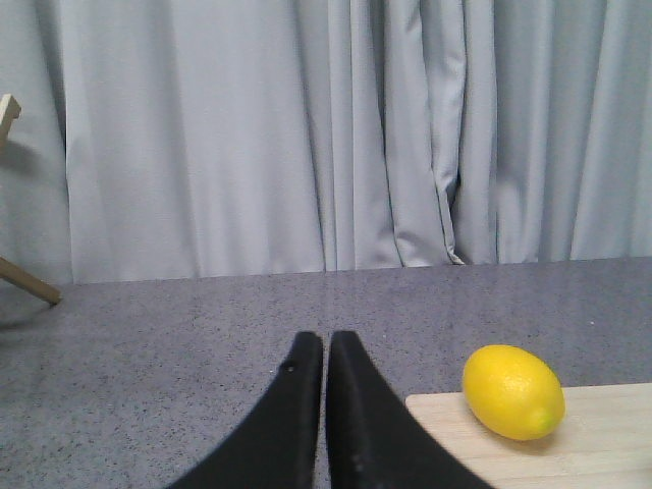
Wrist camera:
**Question:** Is the point at x=565, y=160 nearer than 58 inches to the camera or not? True or false?
**Answer:** true

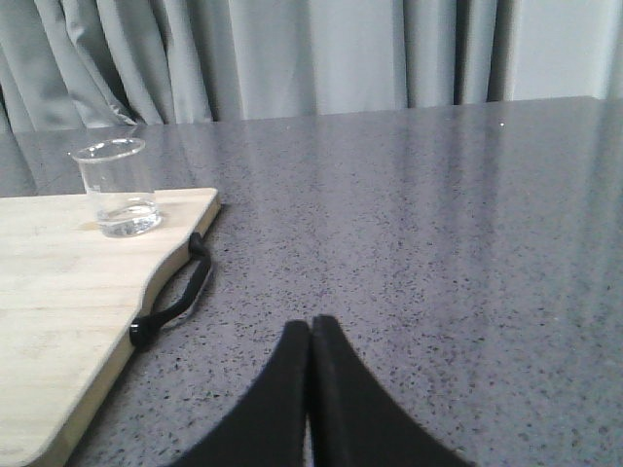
**Question:** Is the point at x=159, y=427 nearer than 18 inches to the camera or not? True or false?
**Answer:** true

